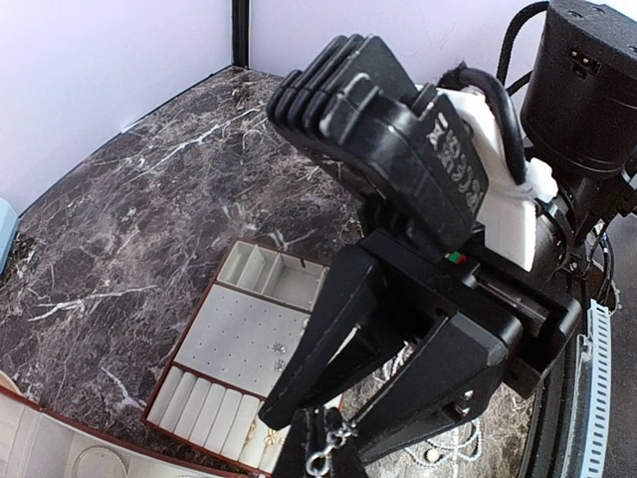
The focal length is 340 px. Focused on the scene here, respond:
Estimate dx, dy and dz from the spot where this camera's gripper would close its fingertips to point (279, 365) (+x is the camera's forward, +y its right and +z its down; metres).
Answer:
(0.187, -0.029, 0.054)

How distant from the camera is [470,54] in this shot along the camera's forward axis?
1.722 feet

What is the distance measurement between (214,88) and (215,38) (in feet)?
0.482

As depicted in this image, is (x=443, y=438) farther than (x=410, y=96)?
Yes

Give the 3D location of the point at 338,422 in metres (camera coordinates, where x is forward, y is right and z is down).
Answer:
(0.079, 0.007, 0.047)

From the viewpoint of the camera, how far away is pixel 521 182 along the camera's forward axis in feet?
0.239

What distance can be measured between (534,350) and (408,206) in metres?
0.078

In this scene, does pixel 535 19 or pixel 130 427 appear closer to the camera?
pixel 130 427

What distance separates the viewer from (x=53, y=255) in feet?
1.146

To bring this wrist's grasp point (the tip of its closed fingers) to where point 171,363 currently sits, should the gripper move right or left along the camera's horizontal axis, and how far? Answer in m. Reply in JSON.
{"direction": "left", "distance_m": 0.125}

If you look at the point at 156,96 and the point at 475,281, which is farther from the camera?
the point at 156,96

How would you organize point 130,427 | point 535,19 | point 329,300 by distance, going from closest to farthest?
1. point 329,300
2. point 130,427
3. point 535,19

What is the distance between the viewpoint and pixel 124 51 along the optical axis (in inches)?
18.47

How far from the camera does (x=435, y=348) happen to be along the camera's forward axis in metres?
0.095

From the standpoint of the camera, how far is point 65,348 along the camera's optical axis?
0.281m

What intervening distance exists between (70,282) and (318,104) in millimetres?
402

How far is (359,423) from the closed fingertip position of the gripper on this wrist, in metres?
0.015

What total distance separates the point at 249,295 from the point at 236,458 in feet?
0.501

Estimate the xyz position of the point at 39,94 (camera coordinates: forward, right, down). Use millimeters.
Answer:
(359, -398, -214)

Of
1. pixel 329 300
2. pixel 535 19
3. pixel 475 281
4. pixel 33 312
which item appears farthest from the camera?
pixel 535 19

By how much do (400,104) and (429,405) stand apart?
8.2 cm

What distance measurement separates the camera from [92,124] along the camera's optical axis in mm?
478

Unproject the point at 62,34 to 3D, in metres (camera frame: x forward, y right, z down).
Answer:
(0.345, -0.365, -0.303)

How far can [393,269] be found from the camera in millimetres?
120

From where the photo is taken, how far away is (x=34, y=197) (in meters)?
0.419

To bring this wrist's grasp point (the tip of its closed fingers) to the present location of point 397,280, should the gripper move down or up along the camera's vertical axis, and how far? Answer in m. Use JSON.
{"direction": "up", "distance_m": 0.039}
